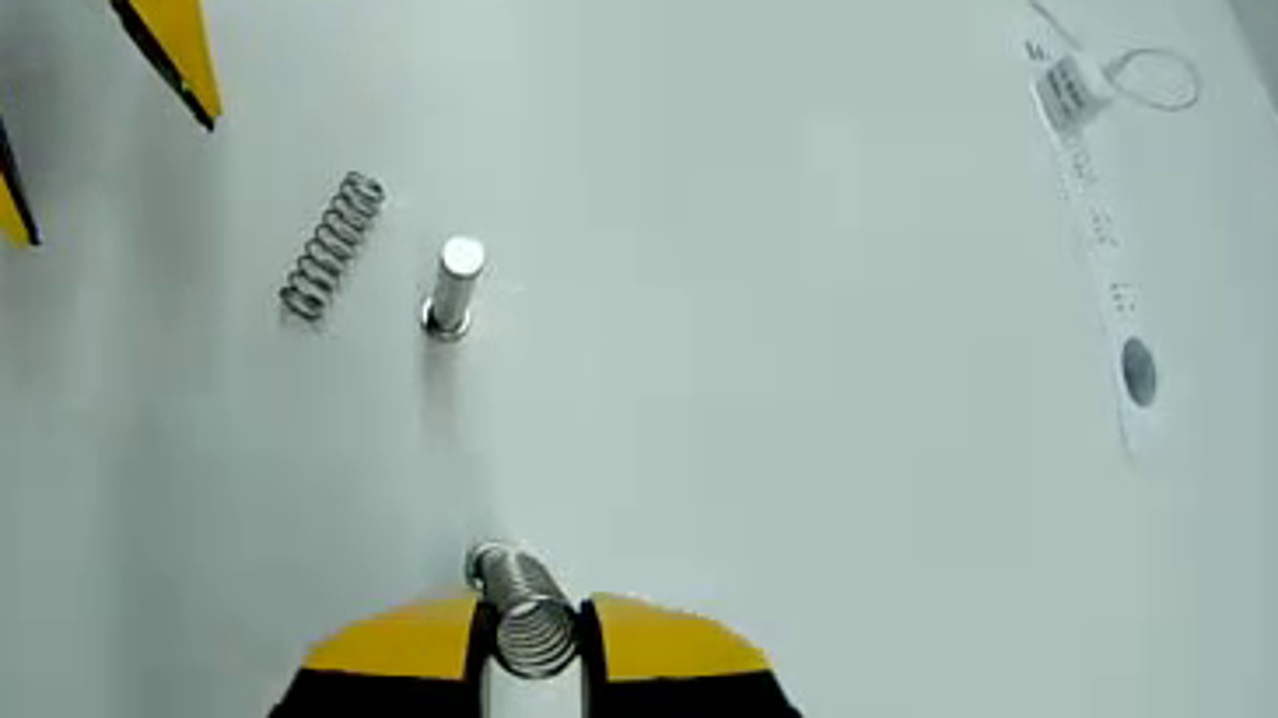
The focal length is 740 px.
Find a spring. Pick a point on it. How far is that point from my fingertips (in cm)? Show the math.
Where the fingertips would meet: pixel (561, 592), depth: about 12.5 cm
Spring: pixel (351, 211), depth: about 24.7 cm
Ahead = object depth - fingertip depth = 24.7 - 12.5 = 12.2 cm
Right of the fingertips: about -6.8 cm
Down from the fingertips: about -7.6 cm
Total distance = sqrt(ahead^2 + right^2 + down^2) = sqrt(12.2^2 + (-6.8)^2 + (-7.6)^2) = 15.9 cm
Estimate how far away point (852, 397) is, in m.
0.269
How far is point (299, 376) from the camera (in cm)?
23.0
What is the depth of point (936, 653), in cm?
23.5
